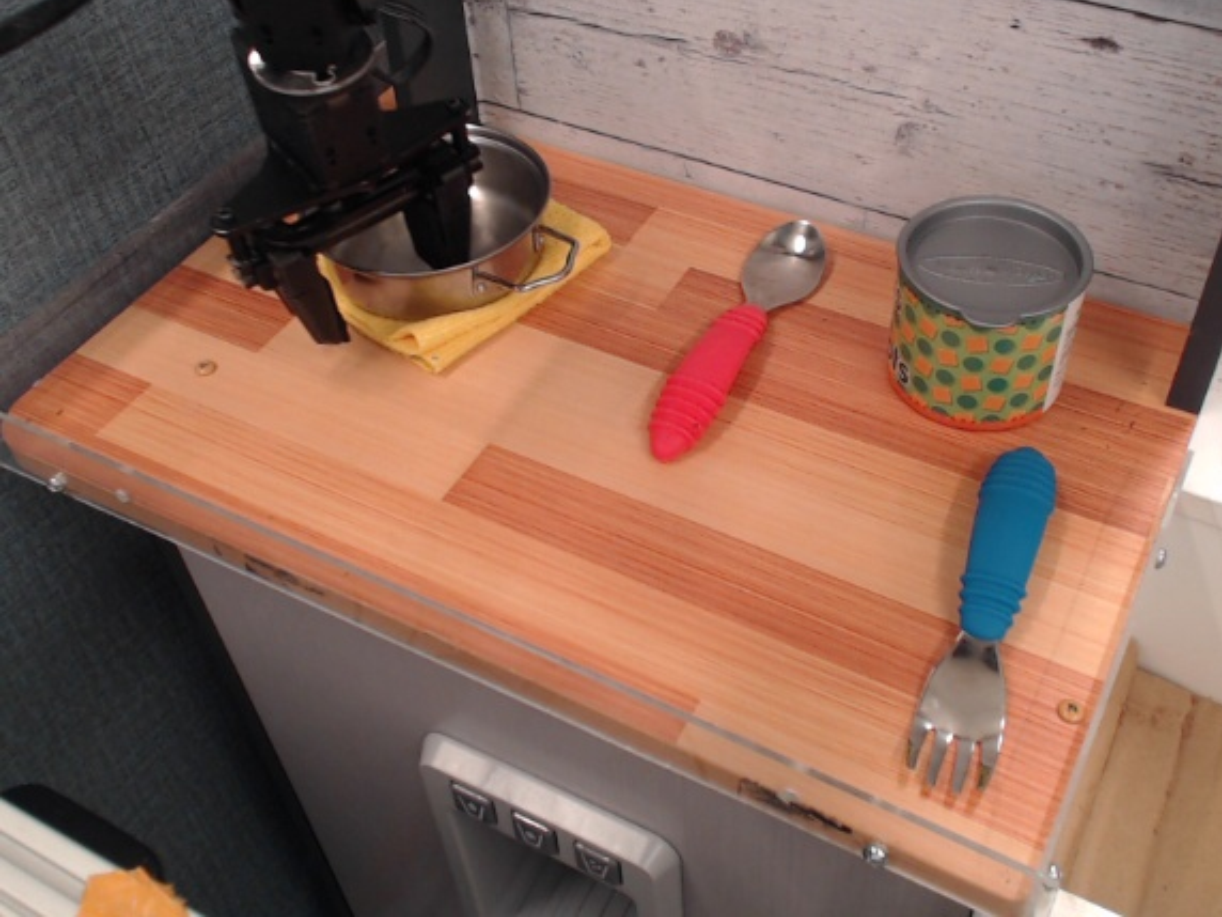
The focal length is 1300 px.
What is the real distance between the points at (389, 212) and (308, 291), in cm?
4.3
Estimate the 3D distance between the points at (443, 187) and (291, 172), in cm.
5.4
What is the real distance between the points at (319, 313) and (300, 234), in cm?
3.0
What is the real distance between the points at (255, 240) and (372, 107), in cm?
6.4
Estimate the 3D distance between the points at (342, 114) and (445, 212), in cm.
6.4
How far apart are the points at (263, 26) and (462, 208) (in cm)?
10.8
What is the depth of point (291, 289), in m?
0.459
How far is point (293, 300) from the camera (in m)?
0.464
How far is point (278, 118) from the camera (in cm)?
44.4
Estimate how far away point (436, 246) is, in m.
0.508
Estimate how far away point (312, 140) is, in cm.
43.2
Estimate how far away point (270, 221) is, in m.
0.444
